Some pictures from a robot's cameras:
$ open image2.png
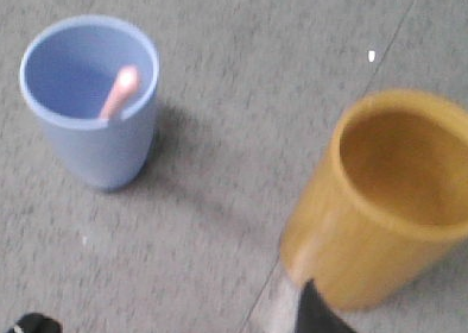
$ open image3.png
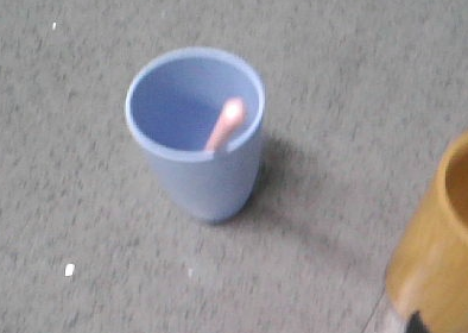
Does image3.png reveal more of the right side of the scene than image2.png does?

no

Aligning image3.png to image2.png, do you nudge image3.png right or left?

left

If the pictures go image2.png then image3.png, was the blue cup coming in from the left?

yes

